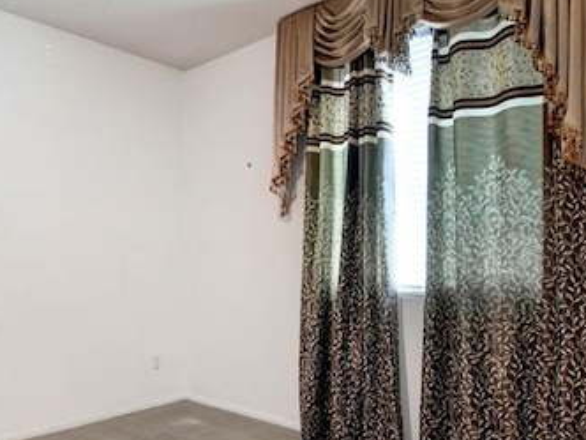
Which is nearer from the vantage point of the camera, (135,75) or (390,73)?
(390,73)

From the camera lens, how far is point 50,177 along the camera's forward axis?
3425 millimetres

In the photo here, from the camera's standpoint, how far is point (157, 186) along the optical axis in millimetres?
4131

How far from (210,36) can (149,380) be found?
240 centimetres

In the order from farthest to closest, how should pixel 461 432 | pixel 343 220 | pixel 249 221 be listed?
pixel 249 221
pixel 343 220
pixel 461 432

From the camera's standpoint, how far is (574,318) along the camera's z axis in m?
2.47

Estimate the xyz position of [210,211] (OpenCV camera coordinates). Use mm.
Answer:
(-608, -60, 4108)

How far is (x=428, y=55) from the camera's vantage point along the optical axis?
124 inches

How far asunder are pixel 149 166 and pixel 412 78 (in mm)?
1914

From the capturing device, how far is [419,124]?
317 centimetres

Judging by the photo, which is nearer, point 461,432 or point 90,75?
point 461,432

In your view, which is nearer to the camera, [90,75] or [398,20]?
[398,20]

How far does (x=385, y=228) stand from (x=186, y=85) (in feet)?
6.85

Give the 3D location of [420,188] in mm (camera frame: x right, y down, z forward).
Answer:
(653, -155, 3130)

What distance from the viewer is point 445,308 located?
2.86m

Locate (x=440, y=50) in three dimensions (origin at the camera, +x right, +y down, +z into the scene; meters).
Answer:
(0.70, -0.81, 2.99)

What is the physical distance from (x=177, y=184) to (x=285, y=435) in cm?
201

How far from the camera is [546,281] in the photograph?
2541mm

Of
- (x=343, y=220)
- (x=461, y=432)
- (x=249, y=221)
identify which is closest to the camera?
(x=461, y=432)

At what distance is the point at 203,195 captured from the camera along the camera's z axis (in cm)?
416

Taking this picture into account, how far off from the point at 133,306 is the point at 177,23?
1880 millimetres

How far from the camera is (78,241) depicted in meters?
3.56

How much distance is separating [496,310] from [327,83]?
158cm
